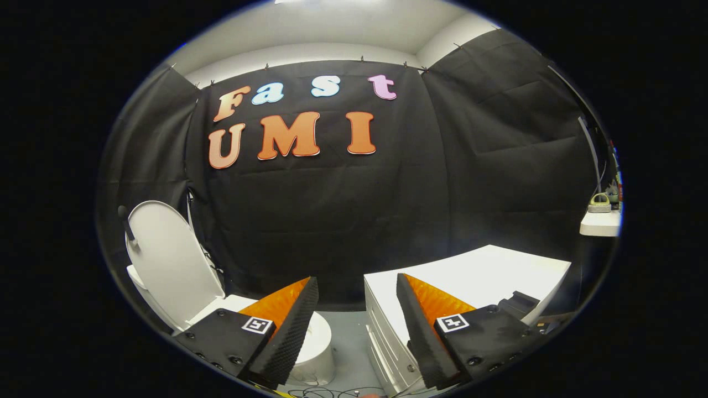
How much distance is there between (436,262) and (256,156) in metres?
1.104

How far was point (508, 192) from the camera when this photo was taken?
2.290 ft

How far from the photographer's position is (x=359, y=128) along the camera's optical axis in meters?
0.983

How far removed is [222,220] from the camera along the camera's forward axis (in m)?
0.993

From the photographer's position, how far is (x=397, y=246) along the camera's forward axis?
1.074 m

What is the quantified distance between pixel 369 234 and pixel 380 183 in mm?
348

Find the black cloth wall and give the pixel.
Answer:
(332, 221)

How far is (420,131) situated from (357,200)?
0.659 metres

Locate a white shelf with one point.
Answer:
(599,224)

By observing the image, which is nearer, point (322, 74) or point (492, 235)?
point (492, 235)

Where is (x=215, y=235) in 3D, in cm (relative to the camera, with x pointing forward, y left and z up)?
(105.6, 110.5, -25.8)

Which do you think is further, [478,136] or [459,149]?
[459,149]

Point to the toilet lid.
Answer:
[171, 260]

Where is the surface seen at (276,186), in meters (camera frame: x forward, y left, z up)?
(0.966, 0.478, 0.132)

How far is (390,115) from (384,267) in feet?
3.663

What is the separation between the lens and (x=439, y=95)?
981mm

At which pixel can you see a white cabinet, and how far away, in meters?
(497,271), 0.357 meters

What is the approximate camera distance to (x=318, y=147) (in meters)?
0.963

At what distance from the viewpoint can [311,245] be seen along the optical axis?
1030 millimetres

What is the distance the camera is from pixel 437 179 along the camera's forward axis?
1.056 meters
